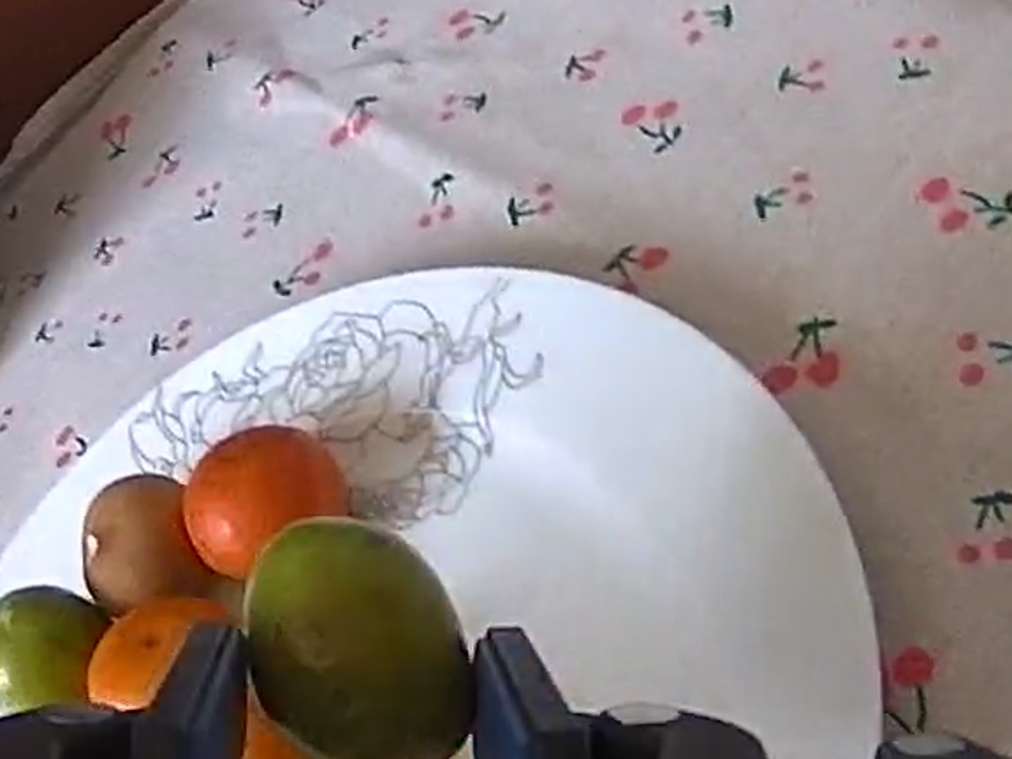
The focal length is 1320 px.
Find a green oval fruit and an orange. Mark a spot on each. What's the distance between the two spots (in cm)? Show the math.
Green oval fruit: pixel (352, 629), depth ≈ 13.5 cm
Orange: pixel (264, 479), depth ≈ 24.0 cm
Difference in the image plane ≈ 1.7 cm
Depth difference = 24.0 - 13.5 = 10.5 cm
Total distance = √(difference in the image plane² + depth difference²) = √(1.7² + 10.5²) = 10.6 cm
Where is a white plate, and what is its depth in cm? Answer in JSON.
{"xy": [588, 471], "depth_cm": 22.6}
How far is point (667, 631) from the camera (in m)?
0.200
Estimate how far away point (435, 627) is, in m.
0.138
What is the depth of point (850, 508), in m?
0.200
